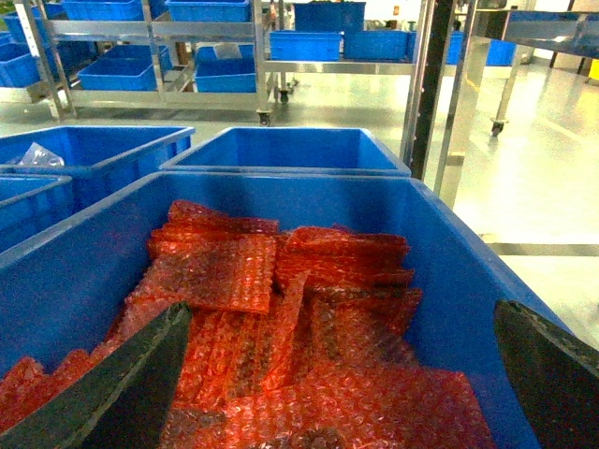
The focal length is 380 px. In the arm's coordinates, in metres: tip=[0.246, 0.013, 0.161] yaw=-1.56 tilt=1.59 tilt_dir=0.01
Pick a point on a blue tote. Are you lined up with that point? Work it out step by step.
Blue tote: at (450, 270)
Spot straight below the gripper: below the image
Gap right in the image ≈ 0.110 m
Gap up in the image ≈ 0.181 m
Image right, in the arm's axes = (cos(yaw), sin(yaw)) = (cos(-1.56), sin(-1.56)) = (0.011, -1.000)
Image up, in the arm's axes = (-sin(yaw), cos(yaw)) = (1.000, 0.011)
Move = gap right · image right + gap up · image up = 0.110 · (0.011, -1.000) + 0.181 · (1.000, 0.011) = (0.182, -0.108) m
Target = tip + move = (0.246, 0.013) + (0.182, -0.108) = (0.428, -0.095) m
Length of the move = √(0.182² + (-0.108)²) = 0.212 m
Lined up (within 0.02 m)? 0.212 ≥ 0.02, so no
